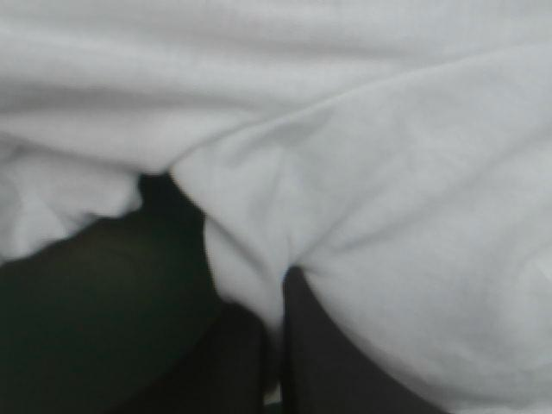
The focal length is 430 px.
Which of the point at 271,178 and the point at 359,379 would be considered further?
the point at 271,178

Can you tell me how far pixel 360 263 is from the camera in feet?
0.36

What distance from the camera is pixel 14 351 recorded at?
0.11 m

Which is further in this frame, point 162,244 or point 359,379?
point 162,244

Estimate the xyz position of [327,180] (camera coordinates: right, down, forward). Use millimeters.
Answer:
(13, -1, 105)

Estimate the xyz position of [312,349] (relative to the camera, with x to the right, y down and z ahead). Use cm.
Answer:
(0.7, 2.9, 7.7)

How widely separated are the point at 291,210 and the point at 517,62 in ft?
0.21

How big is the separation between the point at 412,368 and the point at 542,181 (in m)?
0.06

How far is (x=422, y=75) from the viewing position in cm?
9.9

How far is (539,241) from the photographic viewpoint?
11.5 centimetres

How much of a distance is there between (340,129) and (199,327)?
0.07 m

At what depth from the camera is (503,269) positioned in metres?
0.11

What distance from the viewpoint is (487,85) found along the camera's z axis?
10.3 cm

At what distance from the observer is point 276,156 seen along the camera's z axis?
102 millimetres

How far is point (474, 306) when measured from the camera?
115mm

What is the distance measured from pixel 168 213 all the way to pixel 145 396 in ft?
0.17

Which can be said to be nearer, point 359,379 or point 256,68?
point 359,379
